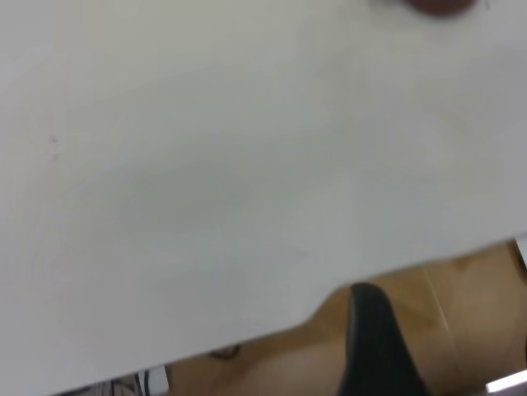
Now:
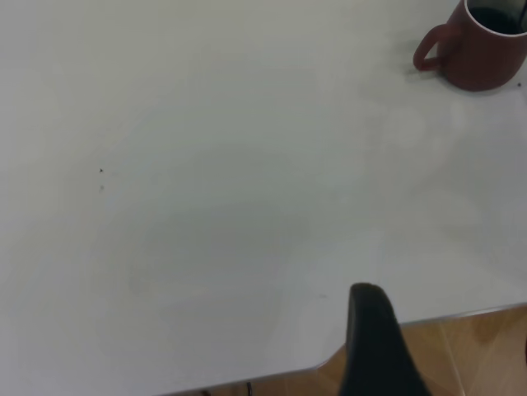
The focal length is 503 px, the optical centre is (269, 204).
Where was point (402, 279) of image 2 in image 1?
[381, 225]
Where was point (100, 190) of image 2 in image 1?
[55, 162]
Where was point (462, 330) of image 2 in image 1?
hidden
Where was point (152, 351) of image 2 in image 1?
[132, 326]
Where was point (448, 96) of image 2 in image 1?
[417, 27]
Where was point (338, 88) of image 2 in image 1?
[300, 27]
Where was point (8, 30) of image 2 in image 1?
out of view
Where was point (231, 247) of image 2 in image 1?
[203, 209]
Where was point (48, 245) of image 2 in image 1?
[7, 226]
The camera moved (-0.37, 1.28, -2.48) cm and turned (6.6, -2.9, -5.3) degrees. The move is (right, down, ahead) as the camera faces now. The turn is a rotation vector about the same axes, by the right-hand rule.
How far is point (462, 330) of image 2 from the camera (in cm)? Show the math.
Same point in image 1: hidden, so can't triangulate
Depth ≈ 135.4 cm
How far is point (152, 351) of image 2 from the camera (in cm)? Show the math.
Same point in image 1: (132, 326)
Lens distortion: small
With the camera's turn undone = (132, 326) rotated by (-6.6, 2.9, 5.3) degrees = (141, 375)
Parallax in y = 375 - 351 = 24 px
Pixels from centre = 375 - 204 = 171 px
Depth = (focal length × move down - pixels from centre × move ahead) / parallax = (503 × 1.28 - 171 × (-2.48)) / 24 = (643.84 - (-424.08)) / 24 = 1067.92 / 24 = 44.5 cm
